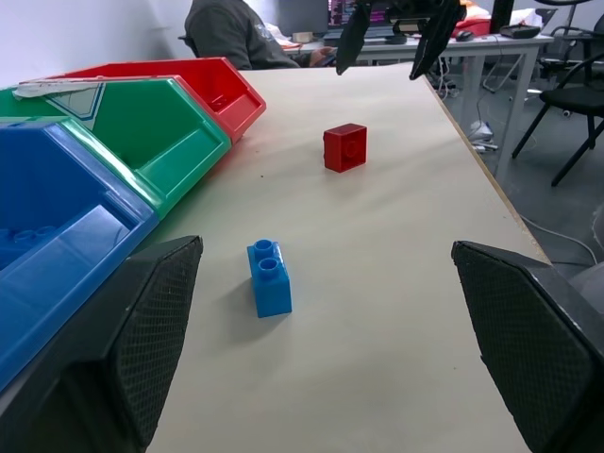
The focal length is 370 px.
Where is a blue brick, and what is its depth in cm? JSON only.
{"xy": [269, 276], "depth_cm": 16.7}
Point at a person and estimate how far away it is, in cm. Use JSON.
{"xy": [223, 33], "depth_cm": 103.5}
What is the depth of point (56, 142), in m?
0.17
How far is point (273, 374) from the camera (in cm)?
14.9
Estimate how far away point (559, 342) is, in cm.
6.1
